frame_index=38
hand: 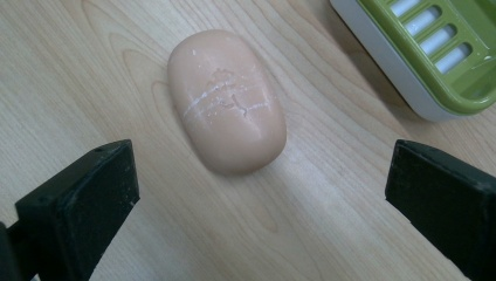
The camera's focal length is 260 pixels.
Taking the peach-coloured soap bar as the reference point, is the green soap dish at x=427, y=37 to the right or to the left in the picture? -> Right.
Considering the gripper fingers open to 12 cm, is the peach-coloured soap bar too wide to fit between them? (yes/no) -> No.
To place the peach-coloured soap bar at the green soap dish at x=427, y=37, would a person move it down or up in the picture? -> Up.
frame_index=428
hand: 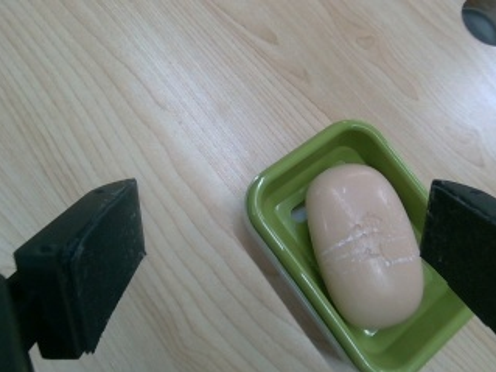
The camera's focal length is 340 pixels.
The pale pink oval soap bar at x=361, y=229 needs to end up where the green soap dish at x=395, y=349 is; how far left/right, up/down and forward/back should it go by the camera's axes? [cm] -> 1.9 cm right, 6.5 cm down, 0.1 cm forward.
